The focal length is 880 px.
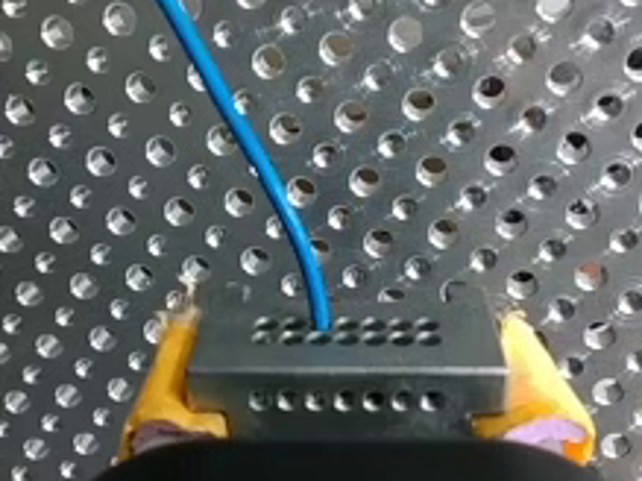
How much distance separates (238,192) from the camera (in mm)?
275

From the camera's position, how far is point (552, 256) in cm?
26.1

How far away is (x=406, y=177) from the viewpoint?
0.258 metres

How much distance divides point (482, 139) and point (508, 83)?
0.017 meters

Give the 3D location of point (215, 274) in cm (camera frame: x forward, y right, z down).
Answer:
(28.2, -3.4, 1.1)

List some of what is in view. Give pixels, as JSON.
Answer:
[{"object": "connector", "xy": [347, 359]}]

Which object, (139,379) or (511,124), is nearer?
(511,124)

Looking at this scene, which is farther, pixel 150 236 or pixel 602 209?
pixel 150 236

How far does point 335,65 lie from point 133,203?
0.258 ft

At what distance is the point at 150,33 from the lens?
25.4 cm

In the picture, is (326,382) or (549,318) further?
(549,318)

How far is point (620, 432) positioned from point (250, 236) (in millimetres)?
132

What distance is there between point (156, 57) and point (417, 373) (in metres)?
0.175

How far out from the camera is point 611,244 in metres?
0.256

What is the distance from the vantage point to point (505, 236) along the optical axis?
0.261 metres

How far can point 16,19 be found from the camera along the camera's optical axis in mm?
259

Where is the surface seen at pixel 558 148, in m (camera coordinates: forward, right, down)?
(0.247, 0.067, -0.026)

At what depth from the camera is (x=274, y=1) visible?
24.4 centimetres
